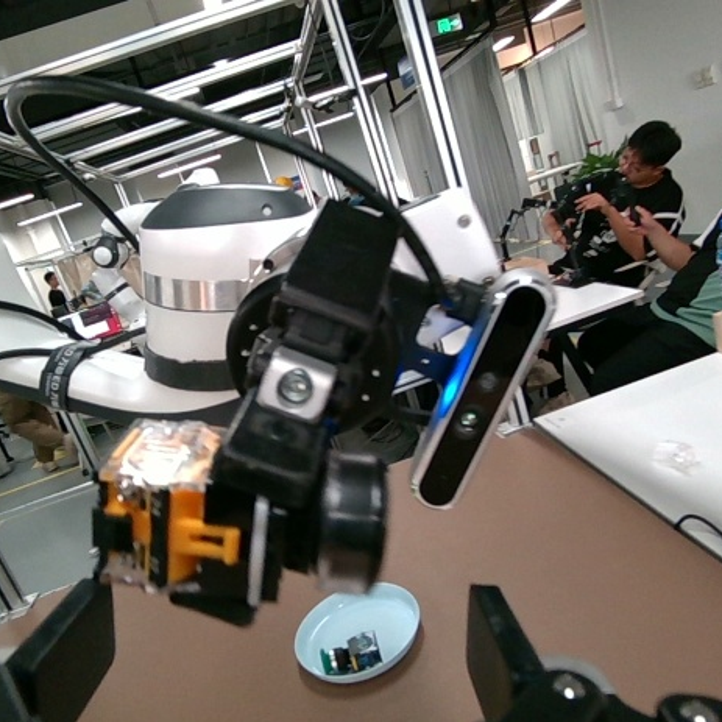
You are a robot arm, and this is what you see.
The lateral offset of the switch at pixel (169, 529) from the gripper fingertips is 4.3 centimetres to the left.
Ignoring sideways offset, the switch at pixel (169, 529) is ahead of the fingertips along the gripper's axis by 3.4 centimetres.
